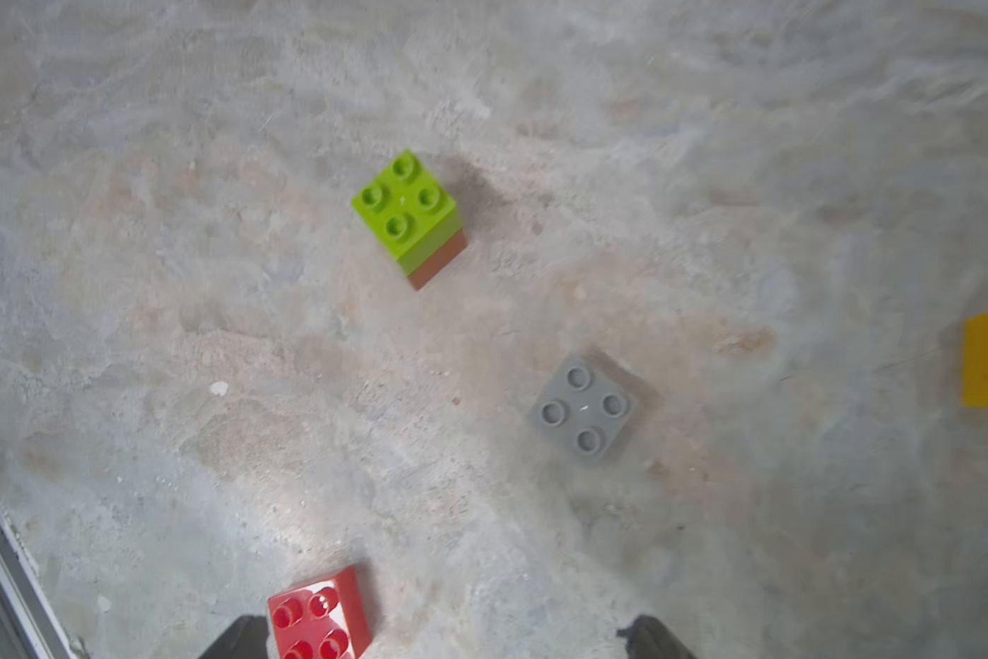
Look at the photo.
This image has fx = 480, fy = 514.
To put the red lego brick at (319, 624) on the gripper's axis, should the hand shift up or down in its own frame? Move the gripper down.
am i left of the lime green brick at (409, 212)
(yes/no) No
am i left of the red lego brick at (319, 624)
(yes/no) No
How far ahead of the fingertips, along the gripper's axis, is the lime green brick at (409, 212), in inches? About 5.3 in along the axis.
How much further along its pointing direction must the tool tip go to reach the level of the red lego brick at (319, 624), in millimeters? Looks like 66 mm.
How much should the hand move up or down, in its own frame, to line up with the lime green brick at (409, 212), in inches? Move the gripper 2.1 in up.
